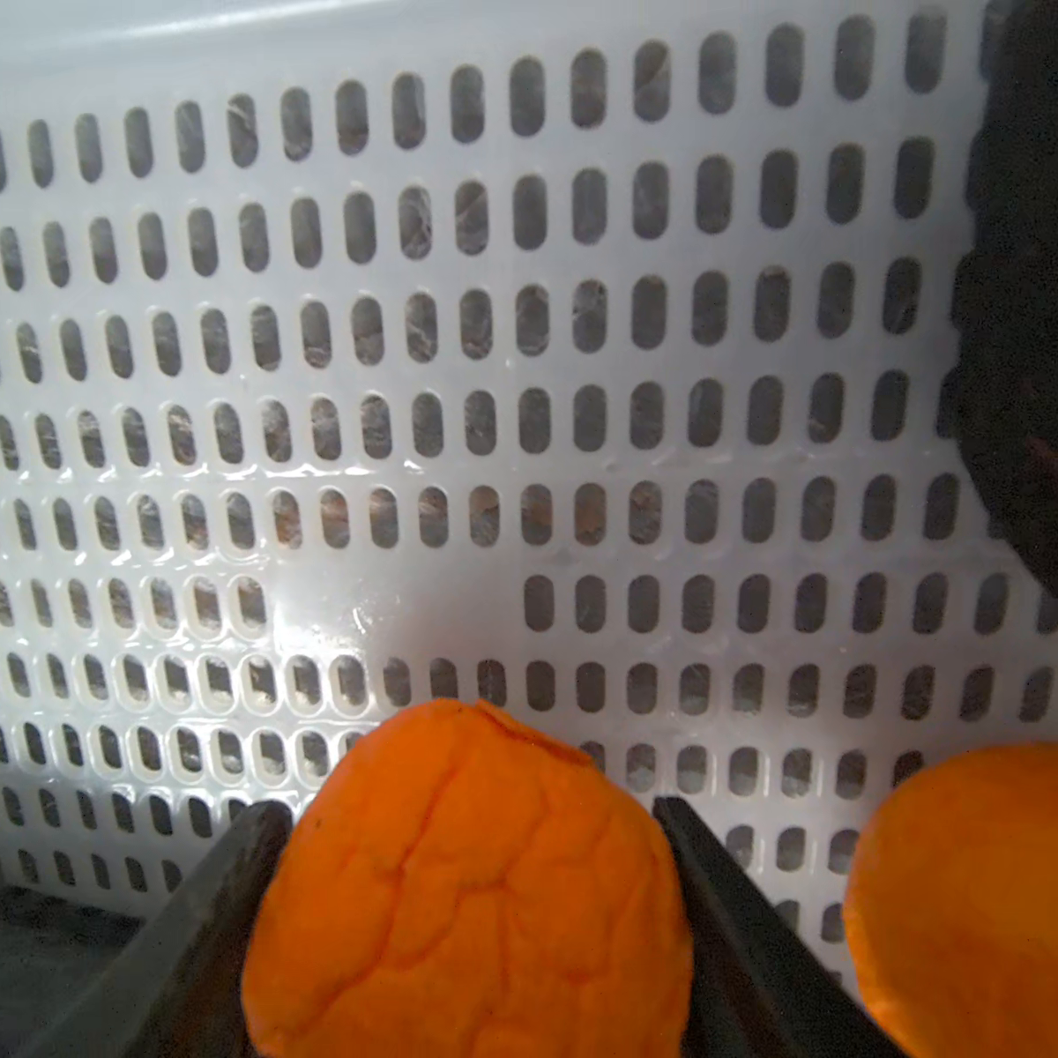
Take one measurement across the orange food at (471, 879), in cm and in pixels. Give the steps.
Real size ~ 5.1 cm
Edge pixels: (273, 879), (677, 879)
Size in pixels = 677 - 273 = 404 px
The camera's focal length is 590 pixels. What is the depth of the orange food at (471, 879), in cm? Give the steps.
Depth = focal length * real size / size in pixels = 590 * 5.1 / 404 = 7.4 cm
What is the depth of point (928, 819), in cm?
9.1
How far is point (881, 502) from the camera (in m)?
0.103
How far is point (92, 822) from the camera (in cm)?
14.1
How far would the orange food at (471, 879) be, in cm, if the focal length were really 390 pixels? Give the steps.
Depth = focal length * real size / size in pixels = 390 * 5.1 / 404 = 4.9 cm
